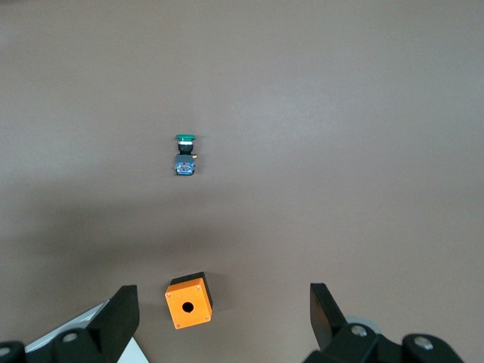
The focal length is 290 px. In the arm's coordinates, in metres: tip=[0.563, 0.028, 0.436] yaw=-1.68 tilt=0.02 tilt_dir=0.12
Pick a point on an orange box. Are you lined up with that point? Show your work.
Orange box: pixel (189, 299)
Going straight down, the gripper lands at: (237, 191)
Error right in the picture ≈ -0.097 m
Error up in the picture ≈ -0.201 m
Picture right, in the arm's axes = (cos(yaw), sin(yaw)) = (cos(-1.68), sin(-1.68)) = (-0.109, -0.994)
Picture up, in the arm's axes = (-sin(yaw), cos(yaw)) = (0.994, -0.109)
Move = error right × picture right + error up × picture up = -0.097 × (-0.109, -0.994) + (-0.201) × (0.994, -0.109) = (-0.189, 0.118) m
New position = tip + move = (0.563, 0.028) + (-0.189, 0.118) = (0.374, 0.146) m
Length of the move = √((-0.189)² + 0.118²) = 0.223 m
Lined up (within 0.02 m)? 0.223 ≥ 0.02, so no
